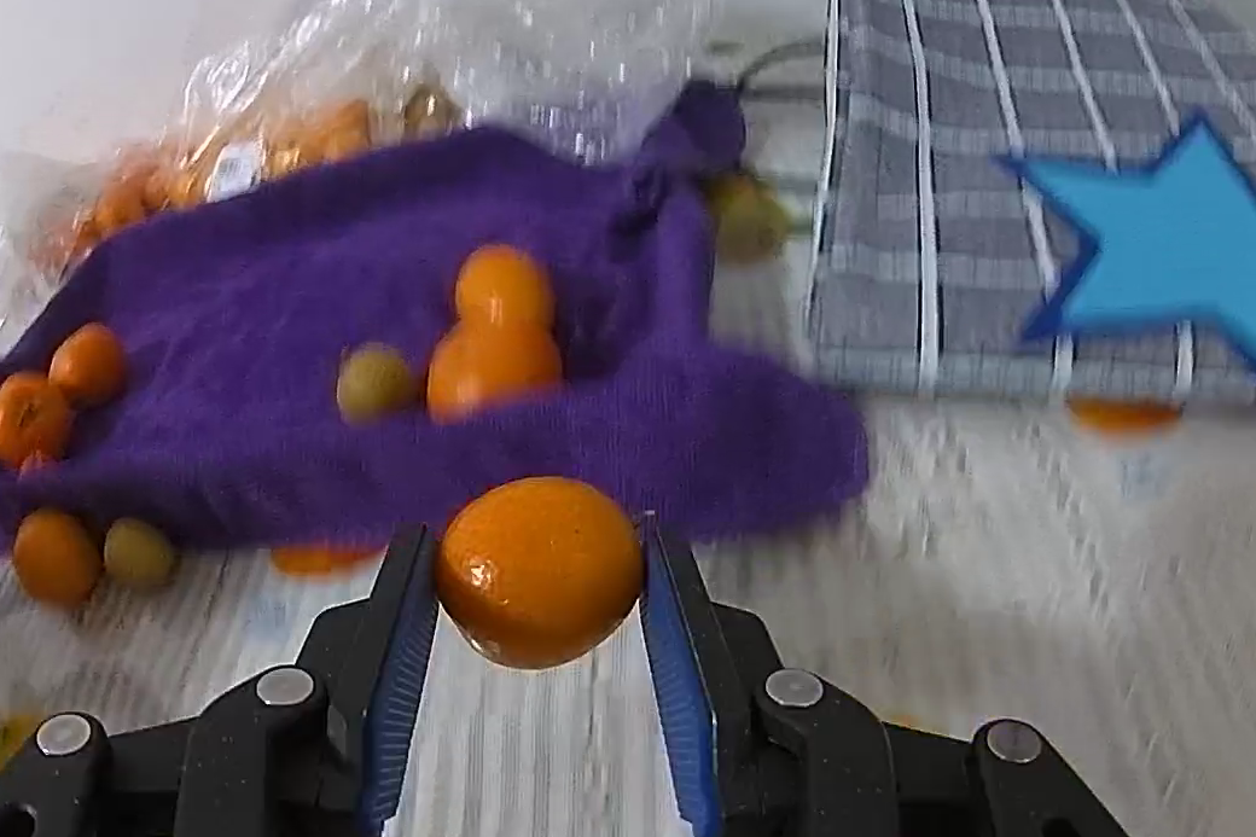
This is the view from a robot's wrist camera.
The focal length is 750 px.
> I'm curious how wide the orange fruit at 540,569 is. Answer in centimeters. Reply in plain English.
My estimate is 3.1 cm.
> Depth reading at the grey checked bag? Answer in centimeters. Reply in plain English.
Somewhere near 26.8 cm.
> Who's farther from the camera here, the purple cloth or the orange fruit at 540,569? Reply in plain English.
It's the purple cloth.
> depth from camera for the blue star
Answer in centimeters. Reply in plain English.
Roughly 17.2 cm from the viewpoint.
